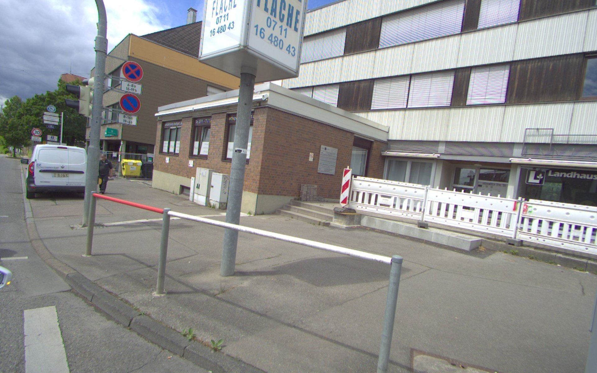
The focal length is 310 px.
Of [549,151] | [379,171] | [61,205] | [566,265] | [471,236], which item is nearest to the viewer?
[566,265]

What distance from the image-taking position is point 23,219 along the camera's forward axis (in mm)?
7350

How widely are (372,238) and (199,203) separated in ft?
24.9

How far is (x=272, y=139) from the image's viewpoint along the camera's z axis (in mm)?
10353

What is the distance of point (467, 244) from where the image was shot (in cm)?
723

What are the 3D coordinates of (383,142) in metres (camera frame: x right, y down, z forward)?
(4.03, -2.42, 14.82)

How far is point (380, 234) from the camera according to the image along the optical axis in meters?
8.38

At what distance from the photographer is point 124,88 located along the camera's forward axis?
6764 mm

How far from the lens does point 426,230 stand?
792 centimetres

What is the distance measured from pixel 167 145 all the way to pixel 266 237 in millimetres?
12768

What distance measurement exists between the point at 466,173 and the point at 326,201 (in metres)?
9.00

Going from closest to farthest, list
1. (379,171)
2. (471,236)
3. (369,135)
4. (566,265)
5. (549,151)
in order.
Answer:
(566,265), (471,236), (549,151), (369,135), (379,171)

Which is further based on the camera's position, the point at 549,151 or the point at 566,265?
the point at 549,151

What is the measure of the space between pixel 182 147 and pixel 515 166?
14.5 meters

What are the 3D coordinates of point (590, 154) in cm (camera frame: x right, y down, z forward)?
(973, -129, 1029)

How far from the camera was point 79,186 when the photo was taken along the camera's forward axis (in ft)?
34.8

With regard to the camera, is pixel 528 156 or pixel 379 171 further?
pixel 379 171

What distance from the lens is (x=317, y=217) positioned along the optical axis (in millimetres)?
9820

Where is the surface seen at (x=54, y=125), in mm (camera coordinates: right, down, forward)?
(-24145, -6631, 30256)

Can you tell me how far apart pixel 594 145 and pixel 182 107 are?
55.1ft

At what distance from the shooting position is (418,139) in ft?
45.9

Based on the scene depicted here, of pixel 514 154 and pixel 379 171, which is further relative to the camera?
pixel 379 171

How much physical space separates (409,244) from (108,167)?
12.6 meters
